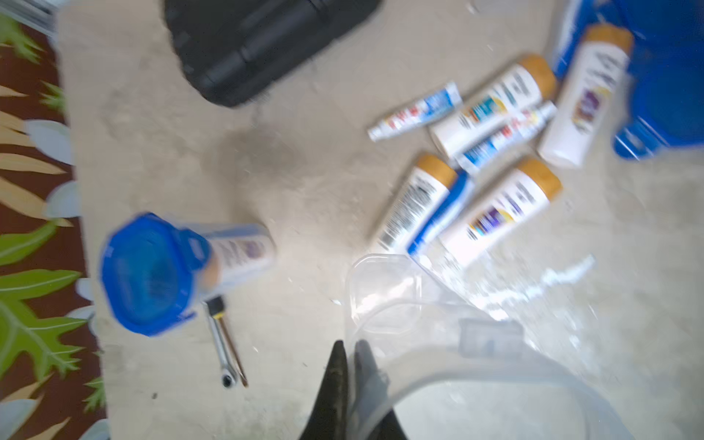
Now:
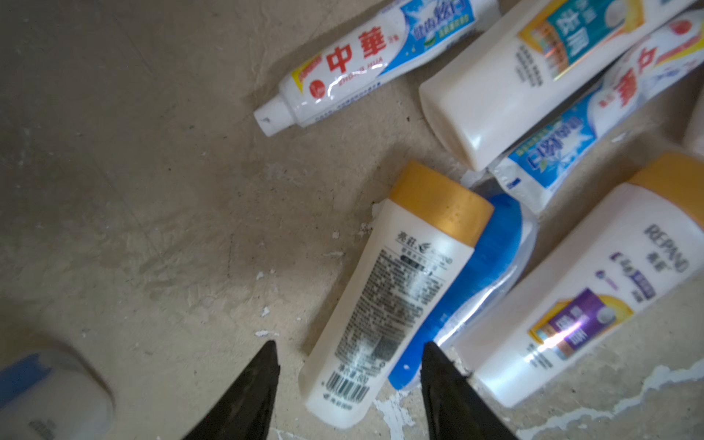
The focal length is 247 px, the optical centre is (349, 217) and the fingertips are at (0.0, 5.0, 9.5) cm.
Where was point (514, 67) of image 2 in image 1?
[460, 122]
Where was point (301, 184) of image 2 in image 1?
[380, 162]
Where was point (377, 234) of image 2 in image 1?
[408, 179]
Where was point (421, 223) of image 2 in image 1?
[427, 175]
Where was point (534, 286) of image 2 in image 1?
[472, 207]
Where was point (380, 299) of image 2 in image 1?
[408, 203]
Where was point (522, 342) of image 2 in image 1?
[464, 227]
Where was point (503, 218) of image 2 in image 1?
[460, 178]
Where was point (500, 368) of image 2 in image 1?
[453, 236]
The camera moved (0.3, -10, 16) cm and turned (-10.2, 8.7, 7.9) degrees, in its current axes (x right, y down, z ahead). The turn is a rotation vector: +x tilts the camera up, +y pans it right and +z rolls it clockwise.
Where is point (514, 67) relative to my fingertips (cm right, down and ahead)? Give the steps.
Same point in image 1: (460, 122)
Lens distortion: small
Without the rotation = (460, 122) rotated by (10.2, -8.7, -7.9) degrees = (408, 61)
Disparity in x = 408 - 514 = -106 px
Pixels from centre = 408 - 349 = 59 px
Depth = (focal length * move right - pixels from centre * move ahead) / disparity = (247 * 0.3 - 59 * 16) / (-106) = (74.1 - 944) / (-106) = -869.9 / (-106) = 8.2 cm
Right of the camera ~ 5.5 cm
Down from the camera ~ -4.7 cm
Offset = (right, down, depth) - fingertips = (5.5, -4.7, 8.2) - (0.0, 5.0, 9.5) = (5.5, -9.7, -1.3) cm
Would closing now pinch that exact spot? no
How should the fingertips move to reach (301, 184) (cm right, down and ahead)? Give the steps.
Same point in image 1: (380, 162)
Lens distortion: small
Without the rotation = (380, 162) rotated by (10.2, -8.7, -7.9) degrees = (332, 113)
Disparity in y = 113 - 184 = -71 px
Pixels from centre = 113 - 217 = -104 px
Depth = (focal length * move down - pixels from centre * move ahead) / disparity = (247 * (-10) - (-104) * 16) / (-71) = (-2470 - (-1664)) / (-71) = -806 / (-71) = 11.4 cm
Right of the camera = (x - centre x) * depth / focal length = (301 - 349) * 11.4 / 247 = -2.2 cm
Down from the camera = (y - centre y) * depth / focal length = (184 - 217) * 11.4 / 247 = -1.5 cm
Offset = (right, down, depth) - fingertips = (-2.2, -1.5, 11.4) - (0.0, 5.0, 9.5) = (-2.2, -6.5, 1.9) cm
Would closing now pinch that exact spot? no
